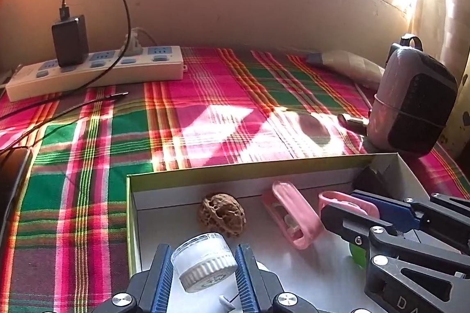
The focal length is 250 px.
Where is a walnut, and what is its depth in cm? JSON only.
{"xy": [223, 214], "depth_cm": 14.4}
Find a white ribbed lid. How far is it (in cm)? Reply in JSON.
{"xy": [203, 267], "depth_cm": 9.9}
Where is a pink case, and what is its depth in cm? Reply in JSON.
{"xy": [292, 219], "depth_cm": 16.0}
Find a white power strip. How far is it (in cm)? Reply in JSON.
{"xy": [96, 71], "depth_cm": 27.2}
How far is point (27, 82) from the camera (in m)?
0.256
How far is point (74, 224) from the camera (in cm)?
15.8
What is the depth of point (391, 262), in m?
0.083
